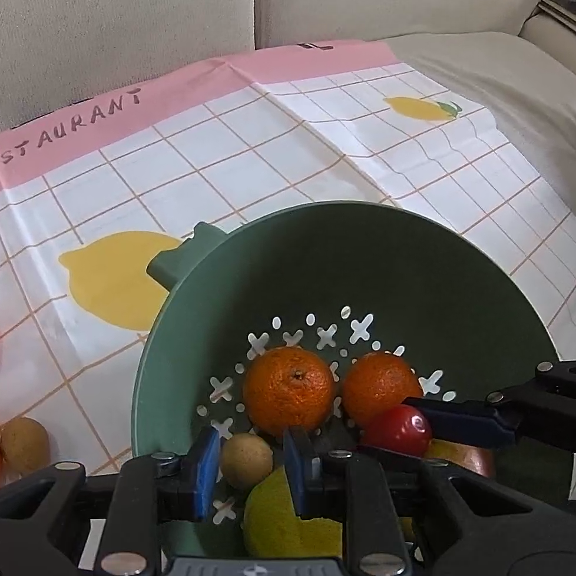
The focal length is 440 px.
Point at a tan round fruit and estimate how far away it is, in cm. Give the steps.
Position in the image: (247, 460)
Endpoints: (223, 477), (267, 443)
Apparent size = √((267 − 223)² + (477 − 443)²) = 56 px
Physical size ≈ 2.7 cm
Distance from the camera = focal length × physical size / apparent size = 440 × 2.7 / 56 = 21.2 cm
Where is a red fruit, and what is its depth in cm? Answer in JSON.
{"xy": [404, 432], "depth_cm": 17.0}
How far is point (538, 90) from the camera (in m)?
0.474
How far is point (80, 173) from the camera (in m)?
0.294
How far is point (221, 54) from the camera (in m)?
0.421
